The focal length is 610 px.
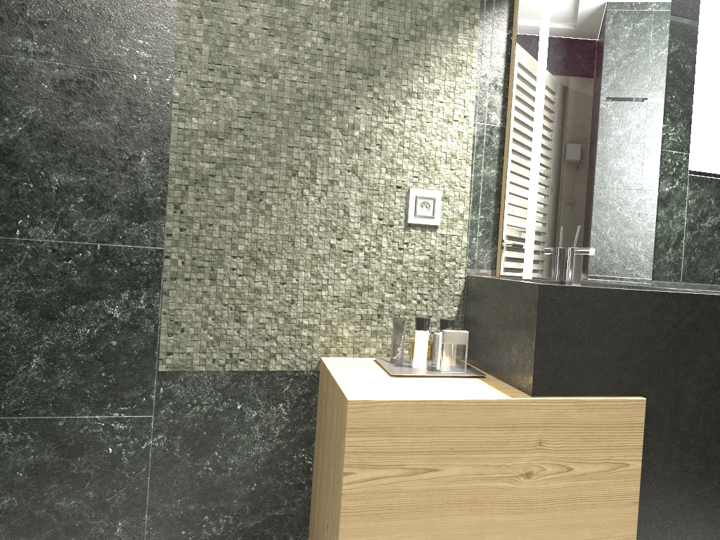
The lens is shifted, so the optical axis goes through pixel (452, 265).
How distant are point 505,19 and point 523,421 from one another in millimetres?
1520

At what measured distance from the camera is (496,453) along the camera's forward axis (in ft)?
5.55

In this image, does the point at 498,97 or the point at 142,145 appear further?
the point at 498,97

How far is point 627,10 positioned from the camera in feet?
8.10

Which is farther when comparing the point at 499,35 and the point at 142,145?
the point at 499,35

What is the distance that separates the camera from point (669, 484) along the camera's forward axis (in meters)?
1.90

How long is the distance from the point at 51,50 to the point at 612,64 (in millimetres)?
1960

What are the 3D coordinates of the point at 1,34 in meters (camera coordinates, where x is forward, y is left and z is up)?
(1.85, 1.36, 0.69)

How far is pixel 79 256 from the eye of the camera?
193 centimetres

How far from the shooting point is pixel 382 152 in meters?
2.22

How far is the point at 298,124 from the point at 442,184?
0.56m

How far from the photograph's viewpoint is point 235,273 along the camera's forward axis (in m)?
2.07

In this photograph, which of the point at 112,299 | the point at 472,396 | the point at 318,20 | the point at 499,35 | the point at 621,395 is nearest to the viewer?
the point at 472,396

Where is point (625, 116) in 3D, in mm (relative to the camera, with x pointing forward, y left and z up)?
(2479, -700, 601)

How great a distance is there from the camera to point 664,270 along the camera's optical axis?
261 cm

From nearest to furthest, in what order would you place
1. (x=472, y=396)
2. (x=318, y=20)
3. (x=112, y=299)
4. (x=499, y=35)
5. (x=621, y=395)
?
(x=472, y=396) → (x=621, y=395) → (x=112, y=299) → (x=318, y=20) → (x=499, y=35)

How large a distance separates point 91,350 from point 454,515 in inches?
49.3

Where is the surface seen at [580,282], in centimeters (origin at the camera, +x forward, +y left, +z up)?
(234, -49, -6)

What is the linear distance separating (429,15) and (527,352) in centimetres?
130

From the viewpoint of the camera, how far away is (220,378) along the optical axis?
2.07m

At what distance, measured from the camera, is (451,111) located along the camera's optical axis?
230 cm

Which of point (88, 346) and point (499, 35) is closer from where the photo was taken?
point (88, 346)

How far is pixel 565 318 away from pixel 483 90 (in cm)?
101
